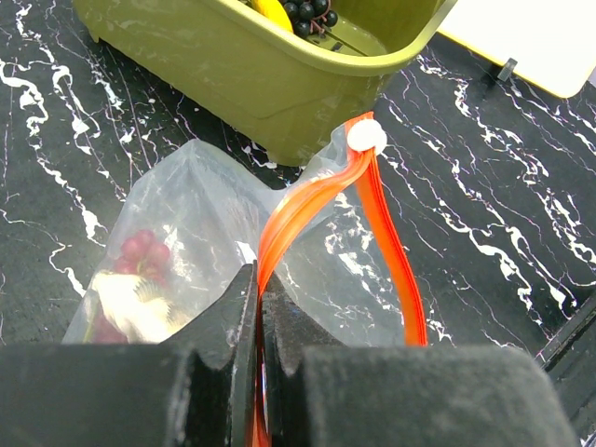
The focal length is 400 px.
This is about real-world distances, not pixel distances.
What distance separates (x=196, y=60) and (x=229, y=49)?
0.166 ft

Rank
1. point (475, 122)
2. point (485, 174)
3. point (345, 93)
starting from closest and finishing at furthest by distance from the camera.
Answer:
point (345, 93)
point (485, 174)
point (475, 122)

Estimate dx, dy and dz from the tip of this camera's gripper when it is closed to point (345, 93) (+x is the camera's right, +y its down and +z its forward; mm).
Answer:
(50, -120, 166)

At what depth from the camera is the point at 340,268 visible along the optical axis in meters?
0.401

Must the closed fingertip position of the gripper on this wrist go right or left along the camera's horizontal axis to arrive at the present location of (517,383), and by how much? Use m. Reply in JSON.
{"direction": "right", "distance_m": 0.032}

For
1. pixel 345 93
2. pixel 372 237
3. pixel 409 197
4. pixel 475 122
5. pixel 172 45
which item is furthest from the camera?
pixel 475 122

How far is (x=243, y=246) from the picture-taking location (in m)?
0.382

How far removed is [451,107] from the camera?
0.546 m

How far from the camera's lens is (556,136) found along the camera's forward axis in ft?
1.885

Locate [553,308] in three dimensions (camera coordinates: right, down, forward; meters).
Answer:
(0.271, 0.091, 0.449)

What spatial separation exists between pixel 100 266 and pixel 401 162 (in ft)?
1.128

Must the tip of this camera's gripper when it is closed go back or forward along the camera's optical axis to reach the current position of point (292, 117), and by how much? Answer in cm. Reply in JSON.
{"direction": "forward", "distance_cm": 20.7}

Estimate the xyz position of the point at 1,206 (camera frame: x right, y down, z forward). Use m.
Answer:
(-0.265, -0.016, 0.336)

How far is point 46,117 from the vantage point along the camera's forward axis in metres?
0.385

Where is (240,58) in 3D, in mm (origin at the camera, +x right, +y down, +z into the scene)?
(-47, -133, 321)

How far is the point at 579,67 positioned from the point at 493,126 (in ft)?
0.478

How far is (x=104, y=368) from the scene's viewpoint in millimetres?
32

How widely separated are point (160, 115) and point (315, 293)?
24.7 cm

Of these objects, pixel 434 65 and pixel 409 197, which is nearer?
pixel 409 197

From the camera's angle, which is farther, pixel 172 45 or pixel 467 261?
pixel 467 261

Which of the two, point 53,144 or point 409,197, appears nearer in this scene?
point 53,144

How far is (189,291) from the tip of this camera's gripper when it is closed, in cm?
23.0

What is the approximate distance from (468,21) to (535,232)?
0.298 metres

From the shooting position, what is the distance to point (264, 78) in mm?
327

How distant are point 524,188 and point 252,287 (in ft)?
1.622

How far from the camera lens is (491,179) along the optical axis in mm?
508

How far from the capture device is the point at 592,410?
1.342 ft
